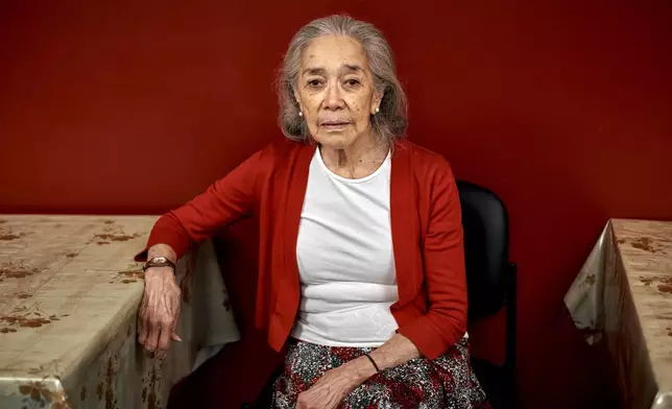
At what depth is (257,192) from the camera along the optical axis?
1916 millimetres

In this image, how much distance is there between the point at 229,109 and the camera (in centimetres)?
218

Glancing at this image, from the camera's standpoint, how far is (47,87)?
2.19 meters

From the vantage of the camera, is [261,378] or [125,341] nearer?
[125,341]

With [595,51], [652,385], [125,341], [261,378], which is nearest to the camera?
[652,385]

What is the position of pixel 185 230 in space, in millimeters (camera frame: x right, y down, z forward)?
(-380, 64, 1907)

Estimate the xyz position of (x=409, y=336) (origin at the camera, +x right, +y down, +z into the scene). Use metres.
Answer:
(0.16, 0.30, 1.70)

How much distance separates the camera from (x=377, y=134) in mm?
1852

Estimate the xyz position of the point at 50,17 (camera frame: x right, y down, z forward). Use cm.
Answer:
(-81, -53, 214)

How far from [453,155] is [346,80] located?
558mm

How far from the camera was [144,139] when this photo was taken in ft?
7.30

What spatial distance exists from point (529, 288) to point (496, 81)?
25.1 inches

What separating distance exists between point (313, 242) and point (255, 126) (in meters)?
0.52

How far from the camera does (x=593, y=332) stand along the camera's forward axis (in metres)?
2.16

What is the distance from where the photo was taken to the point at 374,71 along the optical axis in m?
1.77

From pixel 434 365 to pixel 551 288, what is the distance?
0.71 m

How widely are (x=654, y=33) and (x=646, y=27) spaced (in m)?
0.03

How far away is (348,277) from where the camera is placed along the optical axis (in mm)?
1825

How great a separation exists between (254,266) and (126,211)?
422 mm

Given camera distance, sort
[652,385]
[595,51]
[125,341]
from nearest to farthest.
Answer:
[652,385], [125,341], [595,51]

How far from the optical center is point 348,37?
68.3 inches

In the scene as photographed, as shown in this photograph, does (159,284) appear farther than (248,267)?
No
